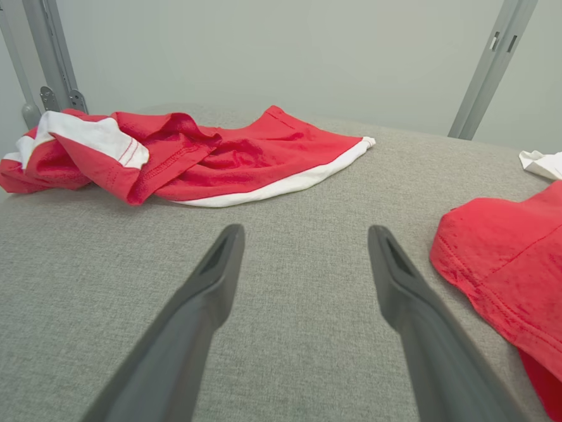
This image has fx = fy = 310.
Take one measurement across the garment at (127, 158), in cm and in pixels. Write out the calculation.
True size ≈ 35.0 cm
Edges: (1, 160), (360, 155)
Size in pixels = √((360 - 1)² + (160 - 155)²) = 359 px
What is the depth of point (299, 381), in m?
0.173
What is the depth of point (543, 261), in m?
0.205
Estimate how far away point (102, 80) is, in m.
0.779
